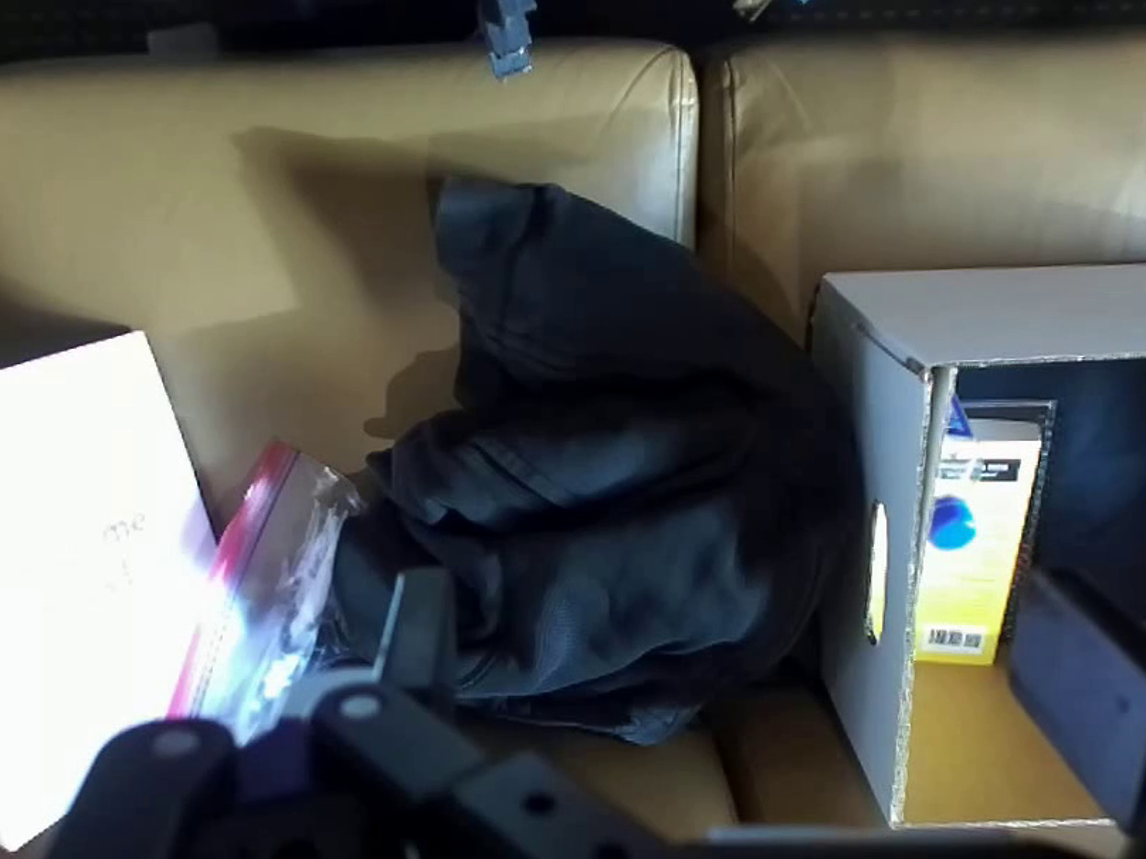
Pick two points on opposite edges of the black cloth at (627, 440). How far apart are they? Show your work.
Physical size ≈ 36.9 cm
Opposite edges: (546, 723), (683, 248)
Size in pixels = √((683 − 546)² + (723 − 248)²) = 494 px
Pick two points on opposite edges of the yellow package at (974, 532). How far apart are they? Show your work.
Physical size ≈ 22.0 cm
Opposite edges: (950, 662), (996, 419)
Size in pixels = √((996 − 950)² + (662 − 419)²) = 247 px
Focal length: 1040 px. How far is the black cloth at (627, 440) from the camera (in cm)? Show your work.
Distance from the camera = focal length × physical size ÷ size in pixels = 1040 × 36.9 ÷ 494 = 77.7 cm
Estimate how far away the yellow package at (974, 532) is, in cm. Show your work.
Distance from the camera = focal length × physical size ÷ size in pixels = 1040 × 22.0 ÷ 247 = 92.6 cm
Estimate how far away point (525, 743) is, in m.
0.840
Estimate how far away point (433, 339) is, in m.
0.848
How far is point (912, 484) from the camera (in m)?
0.665
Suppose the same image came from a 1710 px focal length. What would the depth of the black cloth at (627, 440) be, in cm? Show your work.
Distance from the camera = focal length × physical size ÷ size in pixels = 1710 × 36.9 ÷ 494 = 127.7 cm
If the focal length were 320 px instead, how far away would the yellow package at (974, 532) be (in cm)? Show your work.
Distance from the camera = focal length × physical size ÷ size in pixels = 320 × 22.0 ÷ 247 = 28.5 cm
